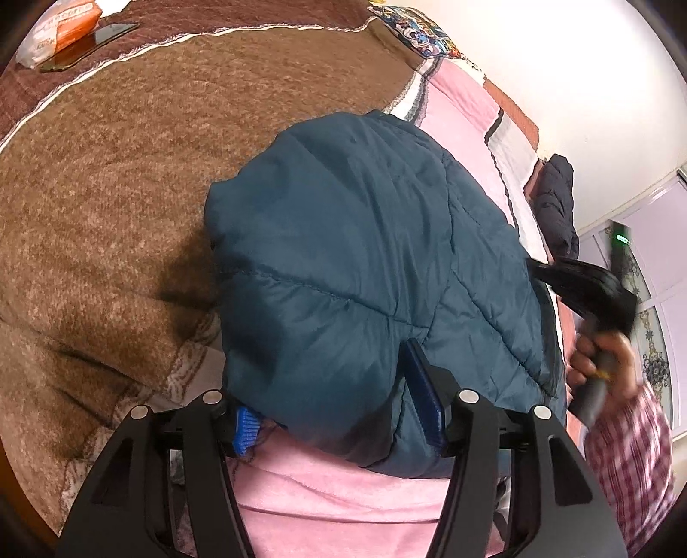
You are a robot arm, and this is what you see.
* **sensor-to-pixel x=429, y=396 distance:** 7.9 centimeters.
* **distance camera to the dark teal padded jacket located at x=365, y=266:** 10.9 centimeters.
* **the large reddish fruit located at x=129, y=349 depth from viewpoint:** Not in frame.
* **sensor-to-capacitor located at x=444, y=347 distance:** No capacitor in view.
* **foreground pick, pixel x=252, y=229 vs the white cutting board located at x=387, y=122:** Not in this picture.
